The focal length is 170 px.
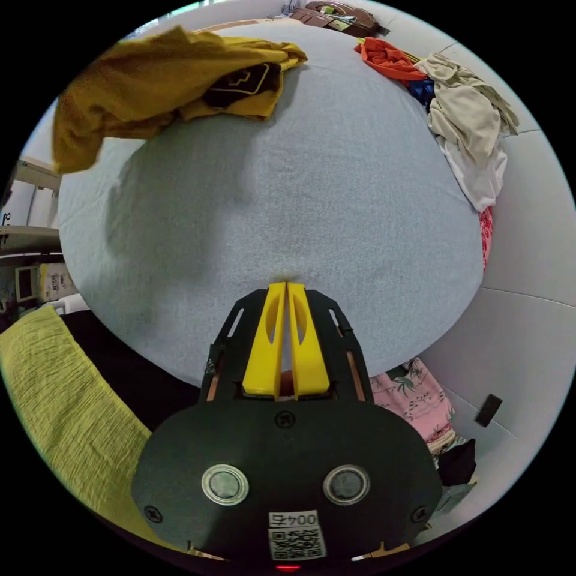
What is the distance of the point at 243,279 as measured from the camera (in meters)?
0.179

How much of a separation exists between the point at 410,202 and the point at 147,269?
37.5cm

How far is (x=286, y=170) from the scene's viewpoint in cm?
16.8

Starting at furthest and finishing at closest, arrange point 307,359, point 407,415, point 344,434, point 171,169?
point 407,415 > point 171,169 > point 307,359 > point 344,434

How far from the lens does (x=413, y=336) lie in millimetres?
222

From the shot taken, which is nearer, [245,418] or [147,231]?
[245,418]

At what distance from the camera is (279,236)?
7.00 inches

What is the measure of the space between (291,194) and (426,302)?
260 mm

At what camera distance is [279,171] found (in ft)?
0.549

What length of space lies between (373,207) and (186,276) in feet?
0.810

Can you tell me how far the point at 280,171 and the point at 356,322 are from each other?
207 millimetres

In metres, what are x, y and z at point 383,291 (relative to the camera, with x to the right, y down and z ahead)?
(0.125, -0.001, 0.203)

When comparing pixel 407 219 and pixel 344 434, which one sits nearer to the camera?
pixel 344 434

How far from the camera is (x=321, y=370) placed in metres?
0.066

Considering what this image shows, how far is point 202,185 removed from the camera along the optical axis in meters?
0.157

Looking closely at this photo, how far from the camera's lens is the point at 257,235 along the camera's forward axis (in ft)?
0.573

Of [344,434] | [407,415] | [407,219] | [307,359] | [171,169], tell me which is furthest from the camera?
[407,415]

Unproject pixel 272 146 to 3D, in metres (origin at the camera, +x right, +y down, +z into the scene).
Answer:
(-0.021, -0.180, 0.161)

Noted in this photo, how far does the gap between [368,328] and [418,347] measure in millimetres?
127

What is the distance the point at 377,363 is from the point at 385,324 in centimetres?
6.2

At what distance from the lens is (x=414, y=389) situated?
610mm

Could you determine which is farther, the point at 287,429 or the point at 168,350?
the point at 168,350

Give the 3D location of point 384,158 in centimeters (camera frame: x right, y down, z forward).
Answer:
(14.3, -20.2, 18.1)
